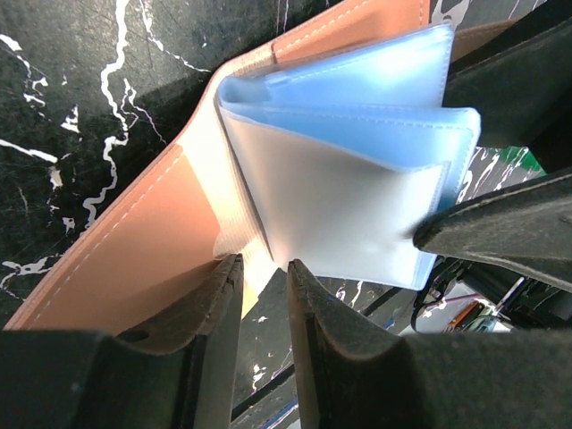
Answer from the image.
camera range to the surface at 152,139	10.5cm
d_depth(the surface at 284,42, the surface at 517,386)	8.0cm
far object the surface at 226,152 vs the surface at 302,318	The surface at 226,152
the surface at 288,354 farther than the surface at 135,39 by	19.2cm
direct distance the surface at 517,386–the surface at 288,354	26.4cm
